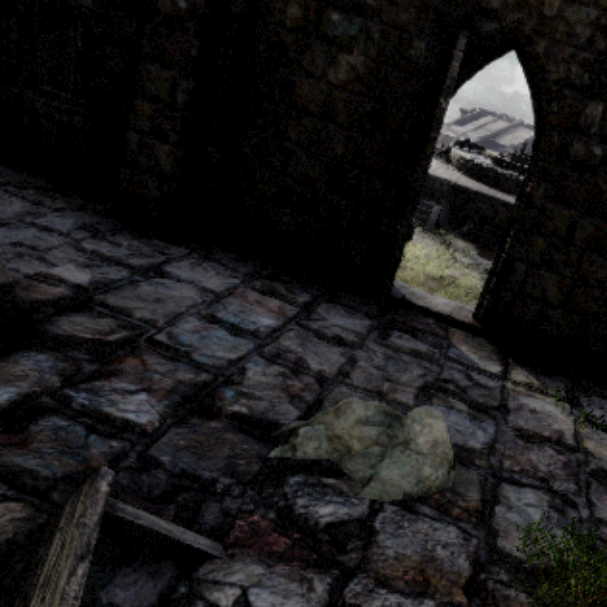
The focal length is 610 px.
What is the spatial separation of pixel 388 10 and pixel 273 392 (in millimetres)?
5409

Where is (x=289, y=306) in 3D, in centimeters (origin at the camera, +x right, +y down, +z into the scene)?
(-14, 7, 836)

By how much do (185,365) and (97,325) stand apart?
41.3 inches

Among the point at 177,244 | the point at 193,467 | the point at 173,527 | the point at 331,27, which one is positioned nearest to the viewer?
the point at 173,527

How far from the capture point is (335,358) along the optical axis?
7.27m

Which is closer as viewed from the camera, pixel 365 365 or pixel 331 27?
pixel 365 365

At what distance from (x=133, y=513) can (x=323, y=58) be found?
6.85m

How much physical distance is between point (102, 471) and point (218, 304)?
12.8 feet

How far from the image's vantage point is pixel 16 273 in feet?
24.3

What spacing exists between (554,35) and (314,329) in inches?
191

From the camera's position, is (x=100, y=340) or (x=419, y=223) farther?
(x=419, y=223)

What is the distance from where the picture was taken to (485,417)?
6721 millimetres

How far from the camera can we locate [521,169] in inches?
1039

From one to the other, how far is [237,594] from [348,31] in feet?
24.0

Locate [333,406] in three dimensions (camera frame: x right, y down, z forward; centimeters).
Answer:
(31, 99, 585)

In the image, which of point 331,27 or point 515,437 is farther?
point 331,27

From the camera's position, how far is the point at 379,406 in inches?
231

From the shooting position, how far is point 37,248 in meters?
8.15

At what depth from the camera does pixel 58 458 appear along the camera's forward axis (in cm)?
486

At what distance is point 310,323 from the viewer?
8.01 metres

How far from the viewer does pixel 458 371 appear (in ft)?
25.3

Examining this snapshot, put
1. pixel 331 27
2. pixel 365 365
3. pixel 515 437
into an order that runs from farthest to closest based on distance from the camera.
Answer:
1. pixel 331 27
2. pixel 365 365
3. pixel 515 437

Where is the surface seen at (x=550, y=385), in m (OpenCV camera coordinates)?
(3.41, 1.13, 7.97)
